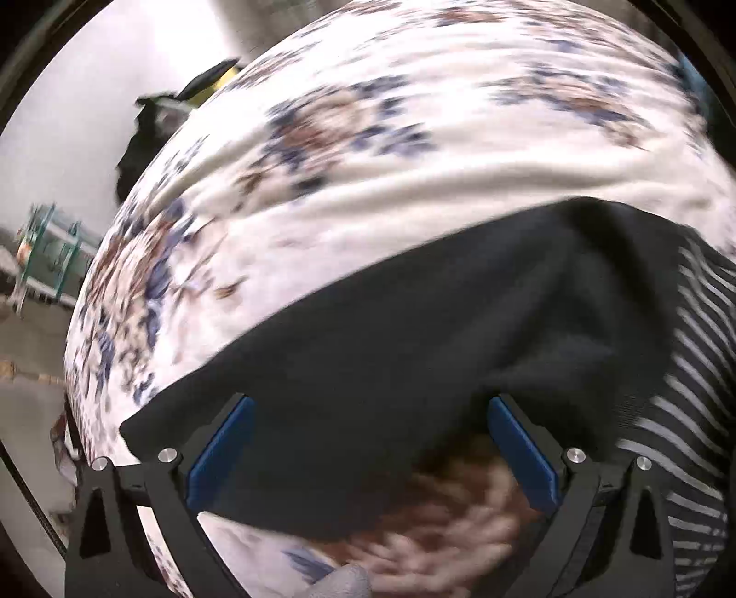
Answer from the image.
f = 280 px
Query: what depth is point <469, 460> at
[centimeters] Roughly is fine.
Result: approx. 12cm
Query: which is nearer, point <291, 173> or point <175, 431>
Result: point <175, 431>
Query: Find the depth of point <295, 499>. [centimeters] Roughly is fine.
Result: approx. 13cm
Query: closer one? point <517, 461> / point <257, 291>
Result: point <517, 461>
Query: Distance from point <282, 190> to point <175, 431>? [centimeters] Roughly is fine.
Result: approx. 20cm
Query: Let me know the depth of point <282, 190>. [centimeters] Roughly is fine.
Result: approx. 21cm
